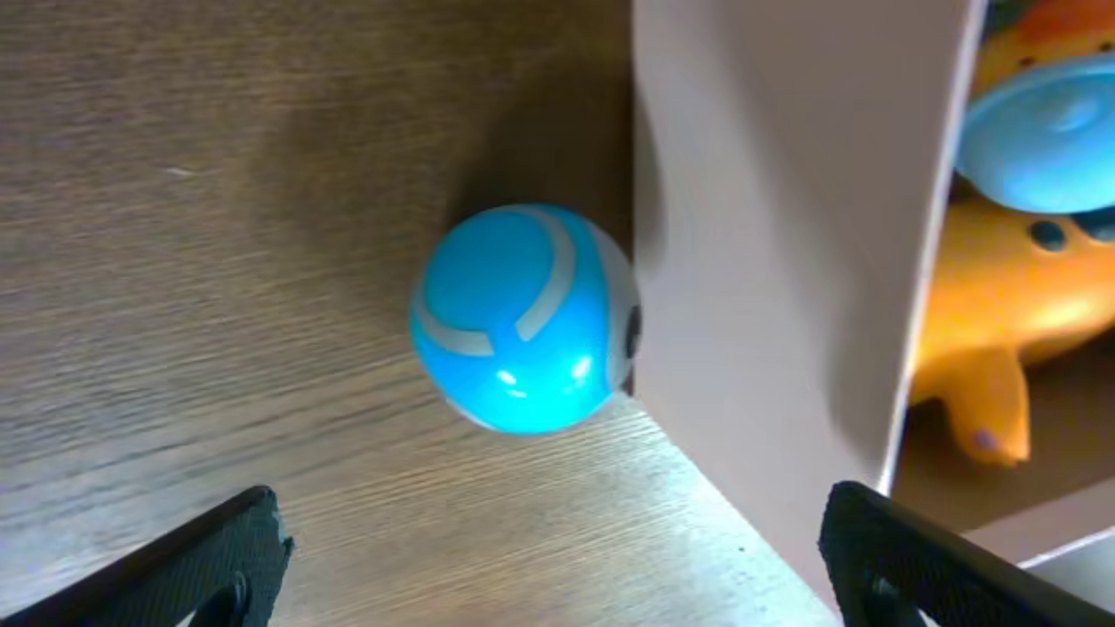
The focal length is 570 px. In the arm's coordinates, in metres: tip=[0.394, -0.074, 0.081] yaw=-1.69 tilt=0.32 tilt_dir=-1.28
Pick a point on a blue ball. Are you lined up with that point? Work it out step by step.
Blue ball: pixel (525, 303)
Going straight down, the gripper lands at: (503, 406)
Offset right in the picture ≈ 0.006 m
Offset up in the picture ≈ 0.024 m
Picture right, in the arm's axes = (cos(yaw), sin(yaw)) = (cos(-1.69), sin(-1.69)) = (-0.119, -0.993)
Picture up, in the arm's axes = (-sin(yaw), cos(yaw)) = (0.993, -0.119)
Move = offset right × picture right + offset up × picture up = 0.006 × (-0.119, -0.993) + 0.024 × (0.993, -0.119) = (0.023, -0.009) m
Goal = tip + move = (0.394, -0.074) + (0.023, -0.009) = (0.417, -0.083) m
Distance to move = √(0.023² + (-0.009)²) = 0.025 m
Lined up (within 0.02 m)? 0.025 ≥ 0.02, so no
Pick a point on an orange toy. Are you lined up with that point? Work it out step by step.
Orange toy: pixel (1020, 303)
Going straight down, the gripper lands at: (503, 406)
Offset right in the picture ≈ 0.147 m
Offset up in the picture ≈ 0.016 m
Picture right, in the arm's axes = (cos(yaw), sin(yaw)) = (cos(-1.69), sin(-1.69)) = (-0.119, -0.993)
Picture up, in the arm's axes = (-sin(yaw), cos(yaw)) = (0.993, -0.119)
Move = offset right × picture right + offset up × picture up = 0.147 × (-0.119, -0.993) + 0.016 × (0.993, -0.119) = (-0.002, -0.148) m
Goal = tip + move = (0.394, -0.074) + (-0.002, -0.148) = (0.392, -0.222) m
Distance to move = √((-0.002)² + (-0.148)²) = 0.148 m
Lined up (within 0.02 m)? 0.148 ≥ 0.02, so no
